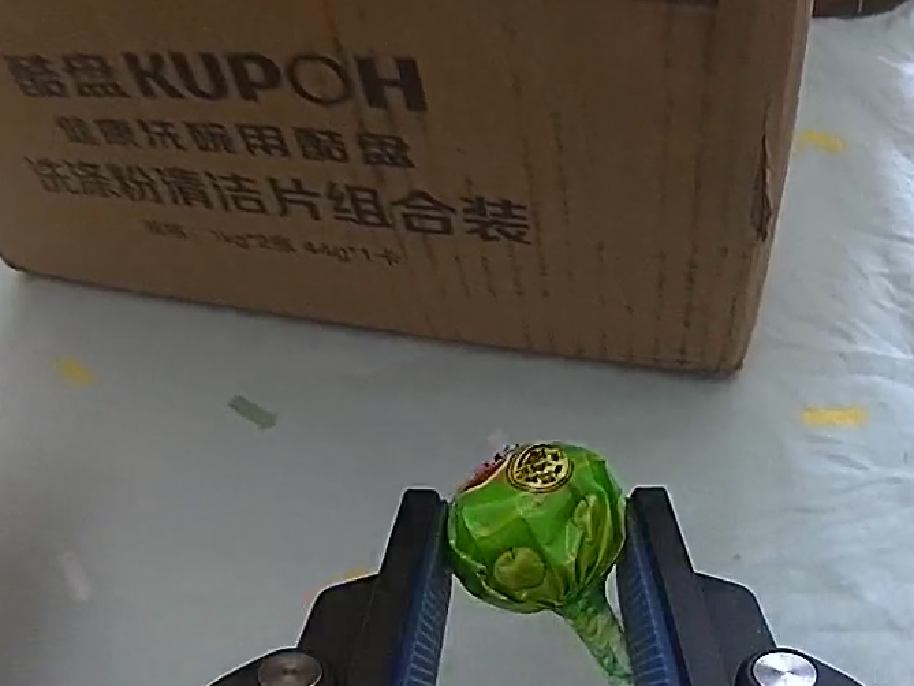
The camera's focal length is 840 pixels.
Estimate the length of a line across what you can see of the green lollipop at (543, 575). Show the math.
Actual span ~ 2.0 cm
Edges: (457, 580), (612, 572)
Apparent span = sqrt((612 - 457)**2 + (580 - 572)**2) = 155 px
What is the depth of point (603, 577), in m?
0.104
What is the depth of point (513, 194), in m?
0.158
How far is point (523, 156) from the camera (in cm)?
14.9
